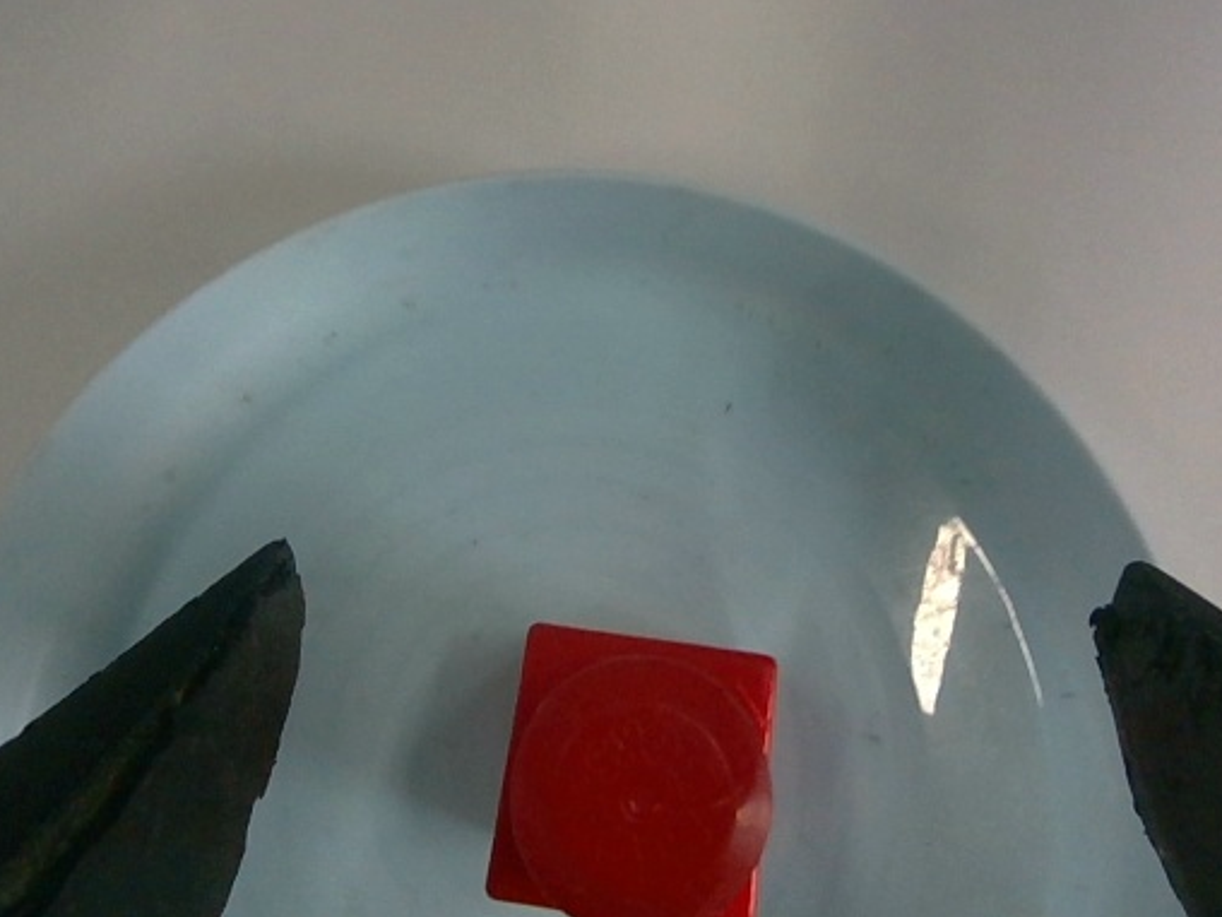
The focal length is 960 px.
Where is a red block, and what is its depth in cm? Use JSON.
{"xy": [633, 812], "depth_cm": 9.5}
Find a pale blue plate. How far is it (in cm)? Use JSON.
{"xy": [612, 403], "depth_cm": 16.8}
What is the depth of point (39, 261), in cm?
18.1
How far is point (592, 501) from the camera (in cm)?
16.3
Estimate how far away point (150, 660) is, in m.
0.08
